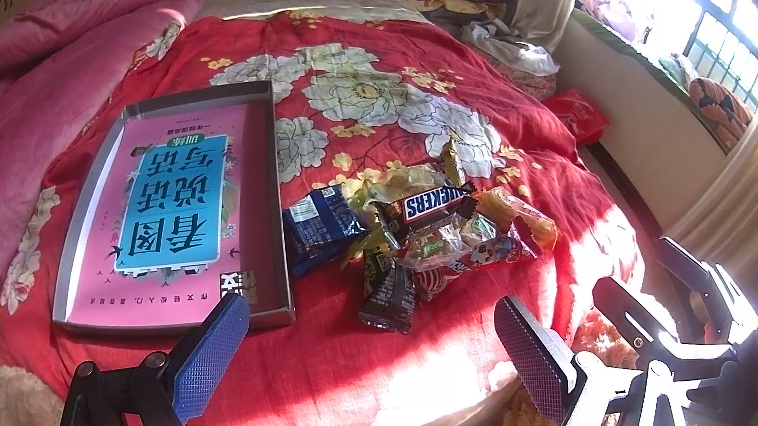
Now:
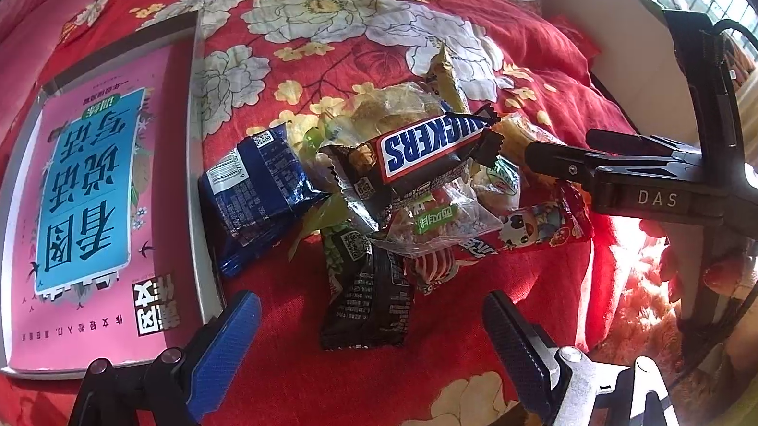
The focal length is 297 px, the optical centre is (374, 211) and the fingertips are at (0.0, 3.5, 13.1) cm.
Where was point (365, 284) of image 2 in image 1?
[389, 284]
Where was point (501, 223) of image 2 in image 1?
[472, 250]
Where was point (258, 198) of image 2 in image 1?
[325, 228]
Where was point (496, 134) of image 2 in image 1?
[473, 199]
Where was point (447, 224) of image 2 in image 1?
[441, 253]
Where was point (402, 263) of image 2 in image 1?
[411, 277]
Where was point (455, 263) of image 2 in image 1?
[444, 277]
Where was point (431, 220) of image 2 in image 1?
[431, 248]
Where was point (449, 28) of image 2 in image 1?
[460, 118]
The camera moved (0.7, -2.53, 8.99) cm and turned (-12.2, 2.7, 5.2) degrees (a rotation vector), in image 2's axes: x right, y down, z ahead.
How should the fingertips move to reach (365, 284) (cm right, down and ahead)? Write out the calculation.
Same point in image 1: (389, 284)
Lens distortion: small
With the camera's turn undone = (389, 284) rotated by (12.2, -2.7, -5.2) degrees = (378, 218)
Parallax in y = 218 − 284 = -66 px
Pixels from centre = 218 − 211 = 7 px
Depth = (focal length × move down − pixels from centre × move ahead) / parallax = (297 × (-2.53) − 7 × 8.99) / (-66) = (-751.41 − 62.93) / (-66) = -814.34 / (-66) = 12.3 cm
Right of the camera = (x − centre x) × depth / focal length = (365 − 374) × 12.3 / 297 = -0.4 cm
Down from the camera = (y − centre y) × depth / focal length = (284 − 211) × 12.3 / 297 = 3.0 cm
From the fingertips = (right, down, depth) − fingertips = (-0.4, 3.0, 12.3) − (0.0, 3.5, 13.1) = (-0.4, -0.5, -0.8) cm
Between the fingers? yes
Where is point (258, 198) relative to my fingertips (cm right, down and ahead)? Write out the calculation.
Same point in image 1: (325, 228)
Lens distortion: too large to triangulate
Estimated depth ≈ 14.0 cm
Right of the camera ≈ -5.7 cm
Down from the camera ≈ -0.6 cm
From the fingertips = (right, down, depth) − fingertips = (-5.7, -0.6, 14.0) − (0.0, 3.5, 13.1) = (-5.7, -4.1, 0.9) cm
Between the fingers? no
